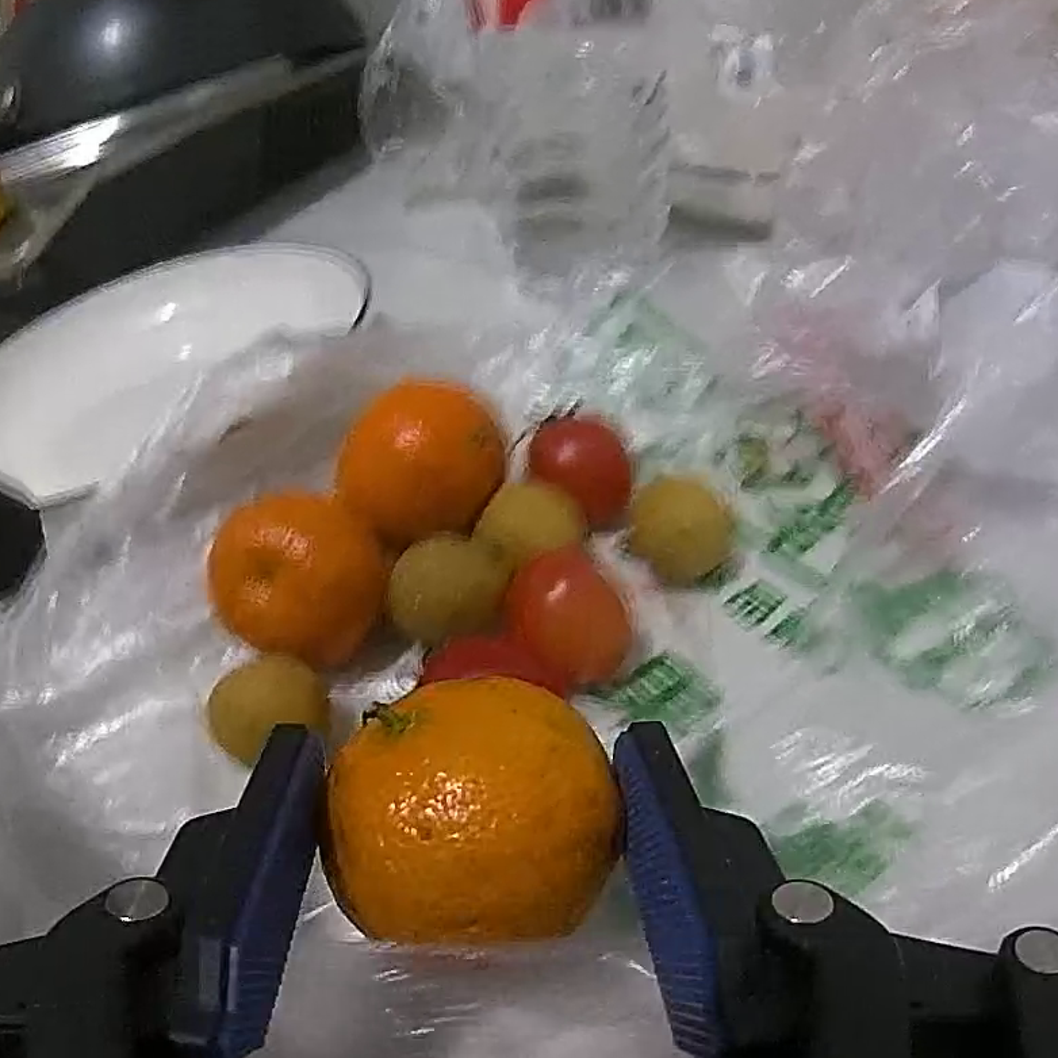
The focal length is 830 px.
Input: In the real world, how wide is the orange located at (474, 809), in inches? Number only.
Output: 1.5
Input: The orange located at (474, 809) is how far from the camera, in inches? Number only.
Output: 3.8
